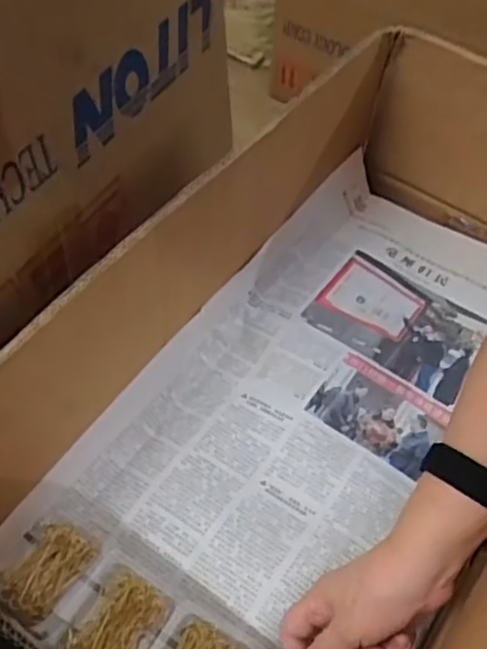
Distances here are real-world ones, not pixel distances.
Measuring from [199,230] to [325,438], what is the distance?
0.20 meters

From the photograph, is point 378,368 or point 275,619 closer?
point 275,619

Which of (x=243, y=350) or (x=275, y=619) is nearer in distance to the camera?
(x=275, y=619)

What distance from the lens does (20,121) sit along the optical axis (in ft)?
1.65

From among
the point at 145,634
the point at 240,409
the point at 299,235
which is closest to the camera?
the point at 145,634

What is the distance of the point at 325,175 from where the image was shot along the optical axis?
709mm

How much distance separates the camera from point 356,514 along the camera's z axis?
20.38 inches

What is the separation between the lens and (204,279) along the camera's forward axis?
605mm

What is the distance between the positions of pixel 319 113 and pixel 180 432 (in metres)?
0.31

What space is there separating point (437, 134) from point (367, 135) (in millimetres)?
84

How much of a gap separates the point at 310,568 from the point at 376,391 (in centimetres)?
18.2

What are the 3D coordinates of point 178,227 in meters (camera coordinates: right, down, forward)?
(-0.048, -0.070, 0.505)

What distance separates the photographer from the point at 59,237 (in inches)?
23.07

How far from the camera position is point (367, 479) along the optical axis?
538 millimetres

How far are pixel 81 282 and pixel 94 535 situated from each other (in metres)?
0.21

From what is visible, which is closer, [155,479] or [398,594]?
[398,594]

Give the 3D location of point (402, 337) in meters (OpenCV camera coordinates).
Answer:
(0.159, 0.014, 0.648)

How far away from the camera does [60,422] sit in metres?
0.51

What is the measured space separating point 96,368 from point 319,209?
1.064 ft

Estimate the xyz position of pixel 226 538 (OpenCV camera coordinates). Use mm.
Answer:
(-13, 172, 503)

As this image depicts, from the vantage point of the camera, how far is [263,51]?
2.15m

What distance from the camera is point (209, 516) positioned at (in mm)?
516

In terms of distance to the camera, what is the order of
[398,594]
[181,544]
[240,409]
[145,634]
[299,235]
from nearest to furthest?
[398,594]
[145,634]
[181,544]
[240,409]
[299,235]
